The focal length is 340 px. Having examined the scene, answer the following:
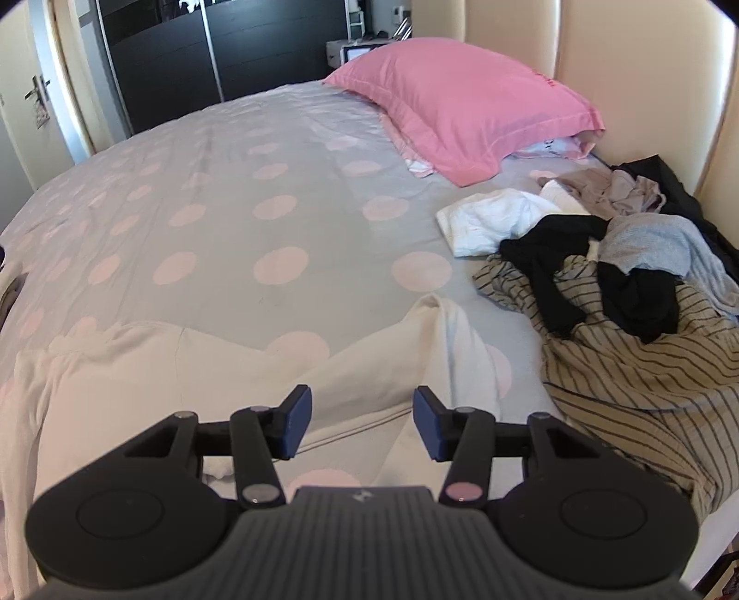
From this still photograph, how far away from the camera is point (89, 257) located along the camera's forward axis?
0.512m

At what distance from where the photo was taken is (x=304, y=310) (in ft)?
1.266

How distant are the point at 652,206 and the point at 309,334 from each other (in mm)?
583

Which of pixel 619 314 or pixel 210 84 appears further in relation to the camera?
pixel 210 84

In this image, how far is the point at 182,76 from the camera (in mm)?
1665

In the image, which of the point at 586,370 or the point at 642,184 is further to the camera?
the point at 642,184

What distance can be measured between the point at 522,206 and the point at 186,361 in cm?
43.1

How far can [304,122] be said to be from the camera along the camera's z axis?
2.752 ft

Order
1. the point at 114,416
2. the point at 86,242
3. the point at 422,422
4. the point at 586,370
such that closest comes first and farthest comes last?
the point at 422,422 < the point at 586,370 < the point at 114,416 < the point at 86,242

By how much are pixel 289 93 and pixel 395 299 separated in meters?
1.148

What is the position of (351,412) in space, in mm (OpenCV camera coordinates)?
(-13, 92, 300)

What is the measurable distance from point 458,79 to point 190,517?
810 mm

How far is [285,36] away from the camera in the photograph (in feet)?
5.548

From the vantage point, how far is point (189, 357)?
0.350m

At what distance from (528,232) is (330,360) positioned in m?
0.273

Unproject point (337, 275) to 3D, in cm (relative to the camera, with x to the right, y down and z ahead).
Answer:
(-3.4, -4.3, 42.1)

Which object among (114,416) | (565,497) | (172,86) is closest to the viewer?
(565,497)

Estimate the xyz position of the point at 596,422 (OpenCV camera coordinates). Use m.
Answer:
(0.191, 0.092, 0.228)

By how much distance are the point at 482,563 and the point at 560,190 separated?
54.9 centimetres

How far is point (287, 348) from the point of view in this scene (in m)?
0.353

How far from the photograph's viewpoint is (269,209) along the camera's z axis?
1.765ft

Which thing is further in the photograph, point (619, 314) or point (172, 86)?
point (172, 86)

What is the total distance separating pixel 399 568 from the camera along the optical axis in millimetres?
39
